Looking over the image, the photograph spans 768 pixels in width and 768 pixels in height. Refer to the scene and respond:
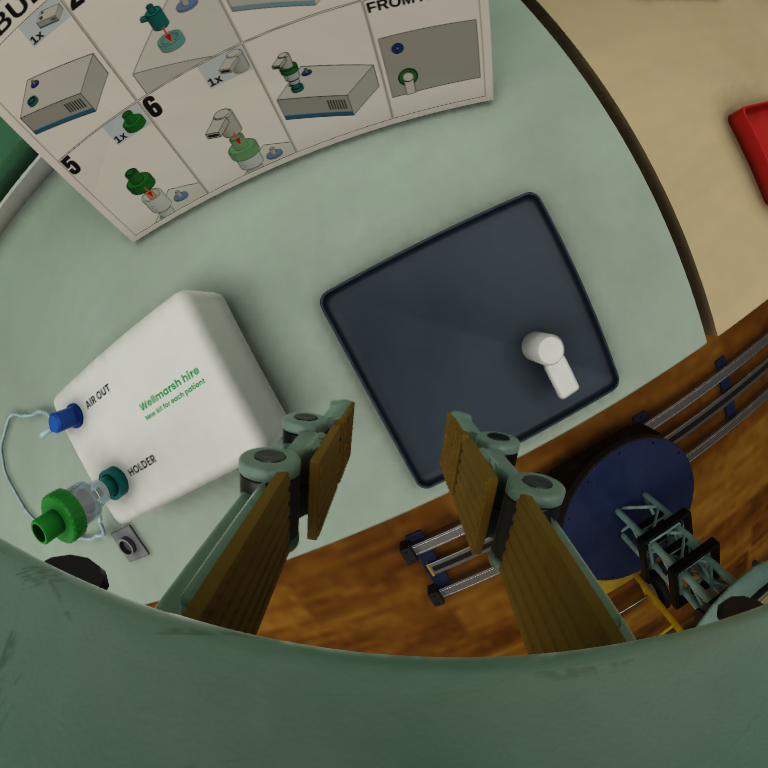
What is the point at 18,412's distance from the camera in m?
0.418

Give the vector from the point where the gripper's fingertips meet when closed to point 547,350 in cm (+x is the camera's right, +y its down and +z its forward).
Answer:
(13.7, -6.2, 13.1)

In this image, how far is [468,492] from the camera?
0.152 metres

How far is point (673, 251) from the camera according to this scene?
34.7 centimetres

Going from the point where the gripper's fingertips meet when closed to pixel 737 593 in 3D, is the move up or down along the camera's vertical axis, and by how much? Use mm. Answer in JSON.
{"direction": "down", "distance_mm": 345}

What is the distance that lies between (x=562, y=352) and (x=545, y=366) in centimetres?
2.0

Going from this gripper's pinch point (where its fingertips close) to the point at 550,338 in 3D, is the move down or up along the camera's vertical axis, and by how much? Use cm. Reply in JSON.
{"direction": "up", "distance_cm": 7.3}

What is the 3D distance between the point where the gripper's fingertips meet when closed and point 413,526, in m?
1.181

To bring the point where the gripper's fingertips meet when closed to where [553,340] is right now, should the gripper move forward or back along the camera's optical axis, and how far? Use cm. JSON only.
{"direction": "forward", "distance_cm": 12.9}

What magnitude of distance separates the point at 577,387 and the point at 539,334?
2.39 inches

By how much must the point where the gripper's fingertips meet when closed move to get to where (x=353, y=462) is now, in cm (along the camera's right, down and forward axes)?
(-3.9, 4.9, 20.6)

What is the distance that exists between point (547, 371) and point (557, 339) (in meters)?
0.031

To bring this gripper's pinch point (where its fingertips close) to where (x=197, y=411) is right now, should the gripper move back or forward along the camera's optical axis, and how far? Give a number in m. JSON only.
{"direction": "forward", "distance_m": 0.111}

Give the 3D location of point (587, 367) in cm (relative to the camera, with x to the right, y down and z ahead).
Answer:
(21.0, -1.7, 37.1)

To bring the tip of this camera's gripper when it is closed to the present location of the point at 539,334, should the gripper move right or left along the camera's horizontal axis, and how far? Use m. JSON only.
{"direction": "right", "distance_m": 0.135}

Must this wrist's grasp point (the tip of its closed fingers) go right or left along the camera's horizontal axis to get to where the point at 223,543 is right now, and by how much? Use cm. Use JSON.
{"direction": "left", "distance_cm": 4.2}

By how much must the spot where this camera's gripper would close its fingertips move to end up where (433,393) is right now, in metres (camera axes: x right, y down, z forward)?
(0.041, -0.023, 0.185)

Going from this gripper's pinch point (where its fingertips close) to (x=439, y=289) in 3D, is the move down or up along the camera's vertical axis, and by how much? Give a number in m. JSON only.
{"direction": "up", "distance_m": 0.122}

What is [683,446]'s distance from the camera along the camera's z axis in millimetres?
1196

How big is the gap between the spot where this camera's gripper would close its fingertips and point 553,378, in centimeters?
20.3
